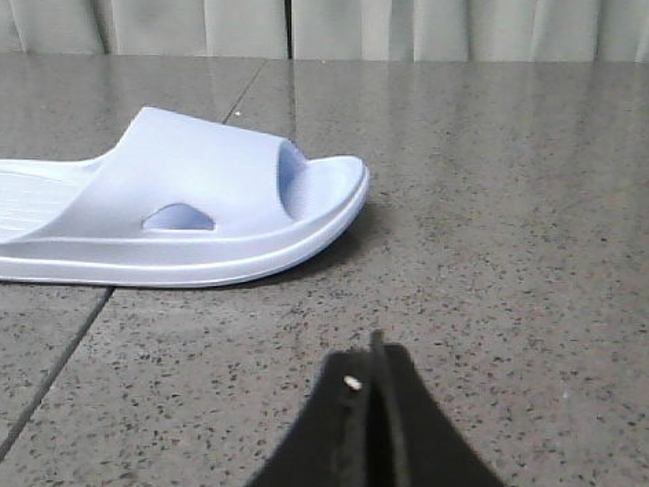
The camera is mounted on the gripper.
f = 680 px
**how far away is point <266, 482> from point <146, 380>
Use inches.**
7.5 inches

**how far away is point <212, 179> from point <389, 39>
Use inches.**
17.7 inches

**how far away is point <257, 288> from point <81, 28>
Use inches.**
21.7 inches

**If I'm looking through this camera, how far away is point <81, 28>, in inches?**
29.2 inches

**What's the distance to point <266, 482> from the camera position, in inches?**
3.0 inches

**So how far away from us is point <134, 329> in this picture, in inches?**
11.2 inches

